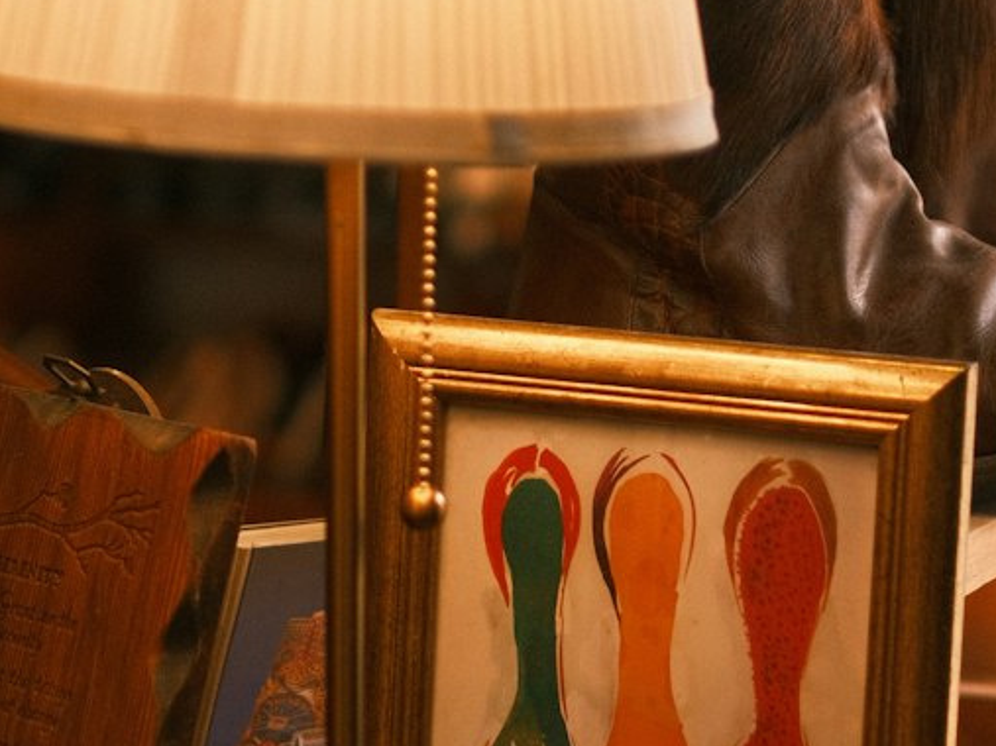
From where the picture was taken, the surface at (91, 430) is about 1.5m away.
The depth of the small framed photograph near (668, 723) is 1.5m.
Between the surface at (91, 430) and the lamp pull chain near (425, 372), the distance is 0.1m.
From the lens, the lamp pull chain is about 1.6m away.
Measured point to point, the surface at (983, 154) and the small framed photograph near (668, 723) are 0.3m apart.
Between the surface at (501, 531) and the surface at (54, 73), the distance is 0.3m.
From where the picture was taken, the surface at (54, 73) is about 1.3m away.
